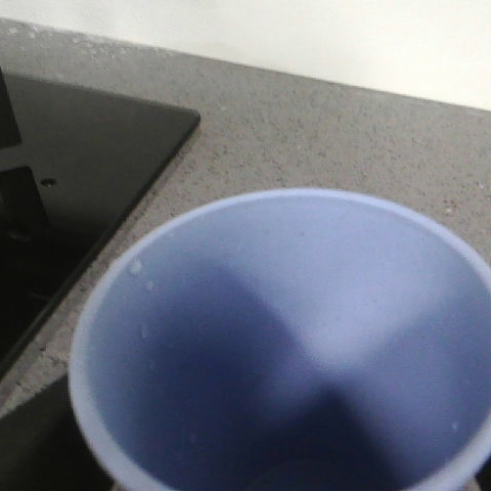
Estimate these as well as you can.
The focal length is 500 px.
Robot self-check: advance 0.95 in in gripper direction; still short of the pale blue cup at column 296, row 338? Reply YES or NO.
NO

